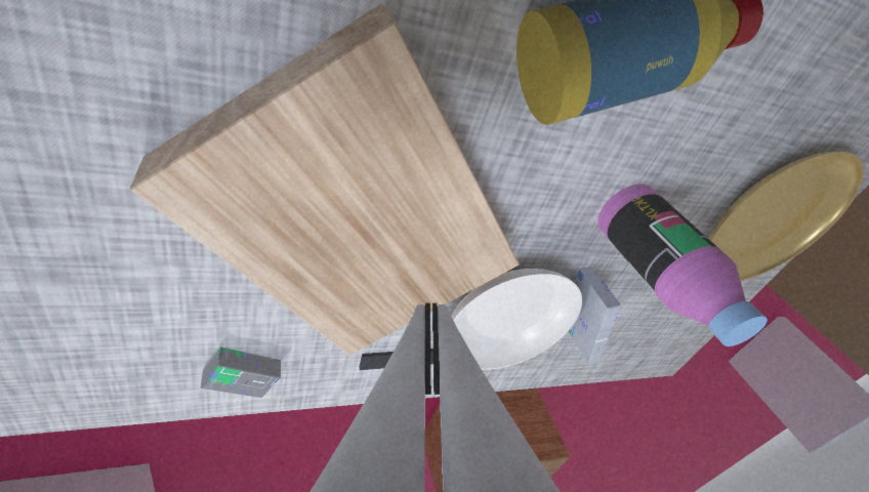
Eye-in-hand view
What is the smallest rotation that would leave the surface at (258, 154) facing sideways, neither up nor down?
90°.
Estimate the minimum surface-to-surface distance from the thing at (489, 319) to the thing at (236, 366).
14.4 cm.
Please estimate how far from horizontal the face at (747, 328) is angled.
0°.
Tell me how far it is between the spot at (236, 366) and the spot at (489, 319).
22.4 cm.
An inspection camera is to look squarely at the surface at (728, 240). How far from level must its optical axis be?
90°.
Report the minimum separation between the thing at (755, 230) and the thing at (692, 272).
7.0 cm.
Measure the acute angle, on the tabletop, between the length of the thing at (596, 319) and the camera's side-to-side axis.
87°.
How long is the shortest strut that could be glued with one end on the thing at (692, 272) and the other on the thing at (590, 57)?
10.3 cm.
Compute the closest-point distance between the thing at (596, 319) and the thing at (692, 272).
3.8 cm.
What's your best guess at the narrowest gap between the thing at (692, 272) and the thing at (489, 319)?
4.5 cm.
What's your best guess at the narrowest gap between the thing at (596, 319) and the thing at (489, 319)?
0.9 cm.
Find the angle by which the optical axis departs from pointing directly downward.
44°.
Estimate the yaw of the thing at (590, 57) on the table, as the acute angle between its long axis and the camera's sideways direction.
8°.
